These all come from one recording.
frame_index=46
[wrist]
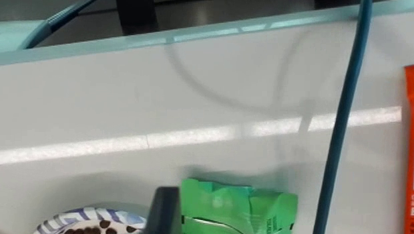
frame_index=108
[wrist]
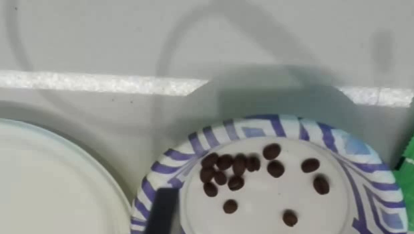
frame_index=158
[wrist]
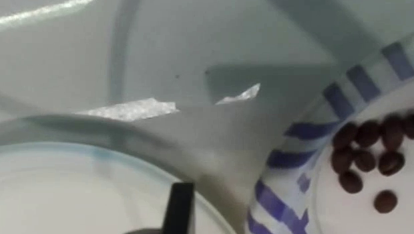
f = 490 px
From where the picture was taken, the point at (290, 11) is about 163 millimeters away.
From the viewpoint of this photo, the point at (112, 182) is 184 millimeters away.
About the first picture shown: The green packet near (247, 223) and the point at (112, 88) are 151 millimeters apart.
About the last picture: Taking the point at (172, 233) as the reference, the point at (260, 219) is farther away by 30 millimeters.
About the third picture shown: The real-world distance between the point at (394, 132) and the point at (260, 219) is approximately 61 millimeters.
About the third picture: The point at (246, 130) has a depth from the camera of 180 millimeters.
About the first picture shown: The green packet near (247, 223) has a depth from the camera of 393 millimeters.
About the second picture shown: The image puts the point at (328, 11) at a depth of 243 millimeters.
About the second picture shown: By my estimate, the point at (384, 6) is 240 millimeters from the camera.
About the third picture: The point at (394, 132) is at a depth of 175 millimeters.
